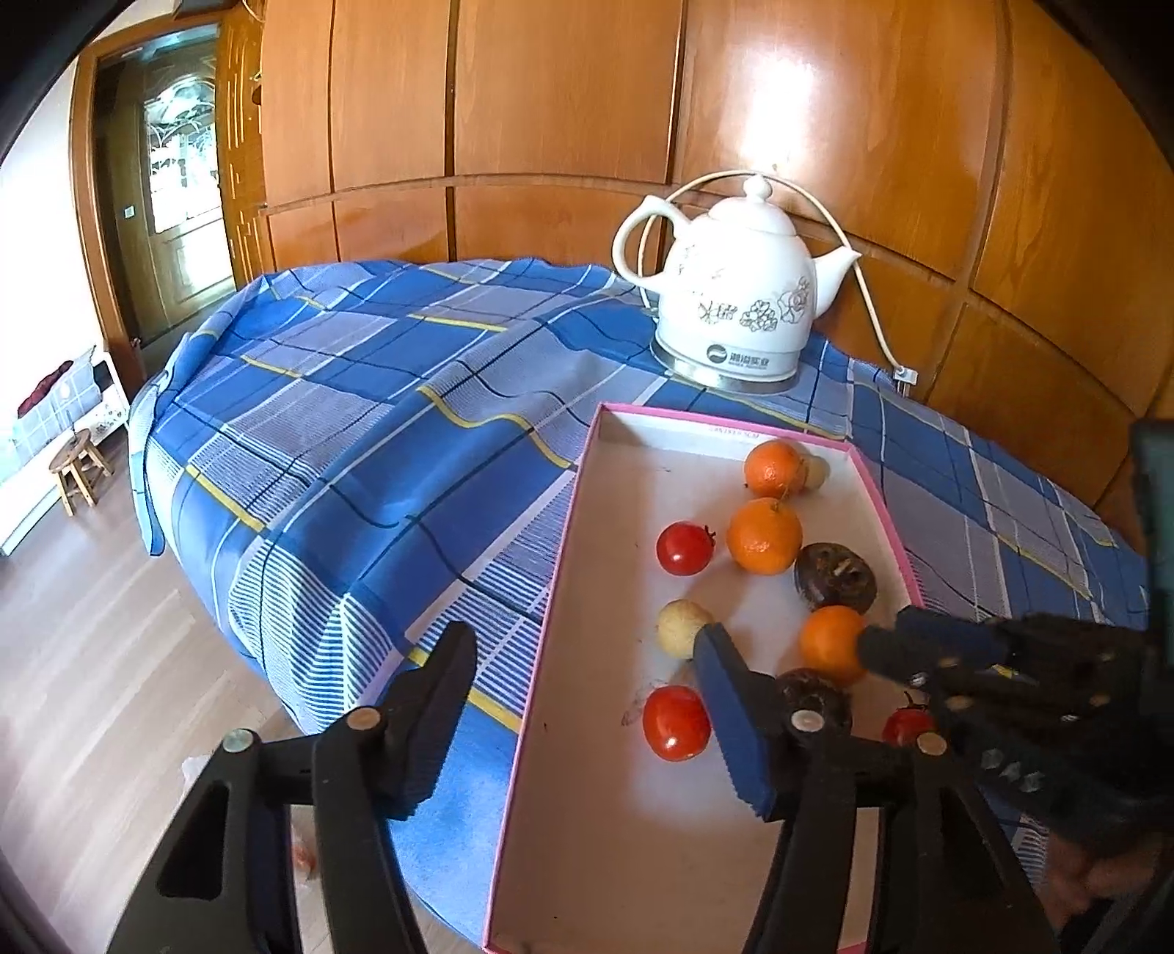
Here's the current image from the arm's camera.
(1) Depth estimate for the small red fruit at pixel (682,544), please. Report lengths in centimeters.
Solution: approximately 21.6 cm
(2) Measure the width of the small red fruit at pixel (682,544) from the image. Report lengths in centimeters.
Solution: approximately 2.9 cm
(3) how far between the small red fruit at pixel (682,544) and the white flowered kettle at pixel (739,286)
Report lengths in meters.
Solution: approximately 0.239 m
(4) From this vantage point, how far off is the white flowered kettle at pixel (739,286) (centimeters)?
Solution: approximately 32.0 cm
